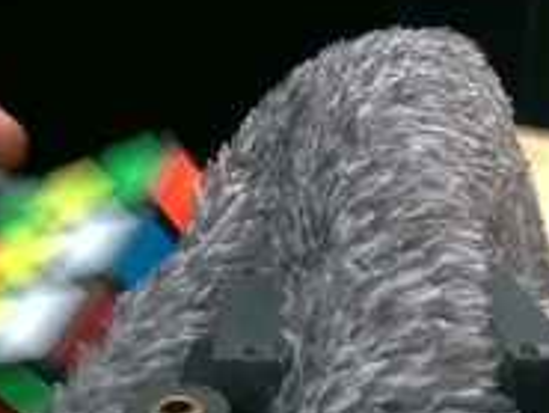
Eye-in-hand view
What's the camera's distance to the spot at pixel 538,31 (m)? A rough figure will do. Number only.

1.37

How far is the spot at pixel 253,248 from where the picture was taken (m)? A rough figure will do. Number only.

0.10

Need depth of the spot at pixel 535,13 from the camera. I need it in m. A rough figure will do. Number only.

1.35

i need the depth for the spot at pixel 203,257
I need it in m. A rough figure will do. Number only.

0.10

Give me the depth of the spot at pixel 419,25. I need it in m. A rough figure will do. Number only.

1.46

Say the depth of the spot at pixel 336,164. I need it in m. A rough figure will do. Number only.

0.10

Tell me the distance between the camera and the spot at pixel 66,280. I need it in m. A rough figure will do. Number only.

0.13

